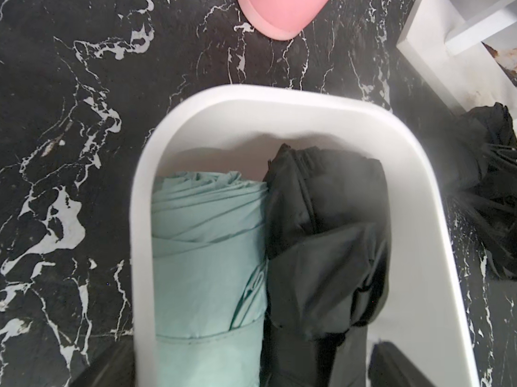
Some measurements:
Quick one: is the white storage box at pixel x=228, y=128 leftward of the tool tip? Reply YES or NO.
YES.
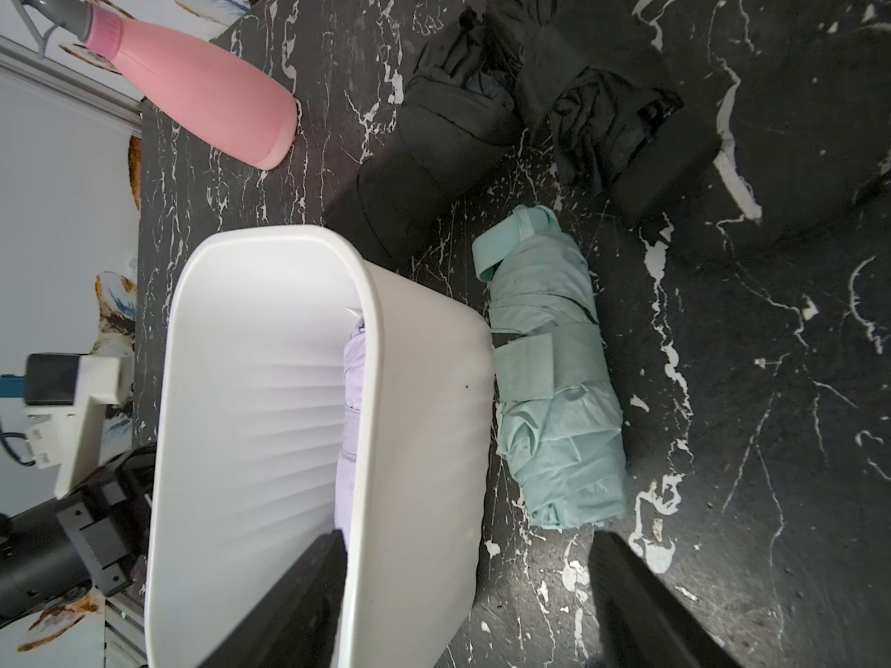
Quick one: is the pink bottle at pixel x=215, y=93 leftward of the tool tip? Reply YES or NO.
YES.
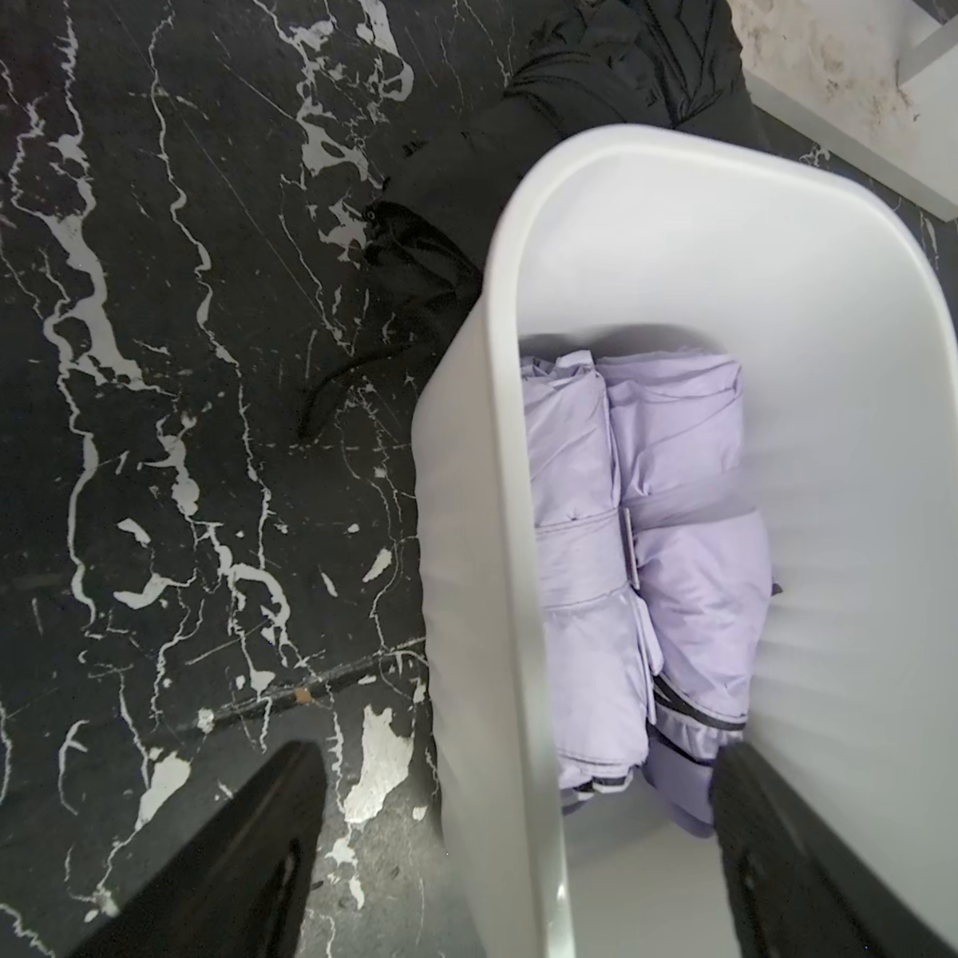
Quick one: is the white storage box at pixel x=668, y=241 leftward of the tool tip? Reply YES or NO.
NO.
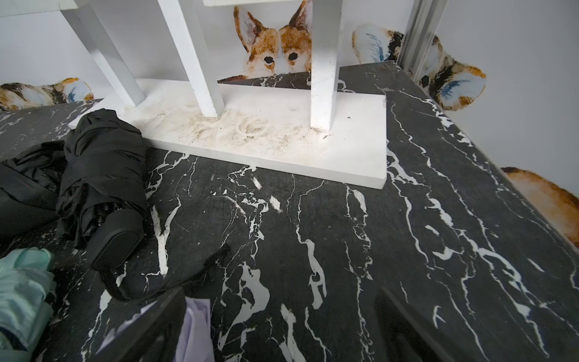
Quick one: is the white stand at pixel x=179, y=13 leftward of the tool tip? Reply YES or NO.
YES.
